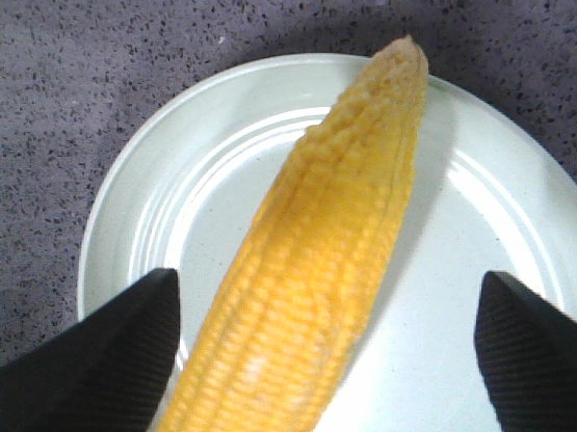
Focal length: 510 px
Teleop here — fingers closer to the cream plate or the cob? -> the cob
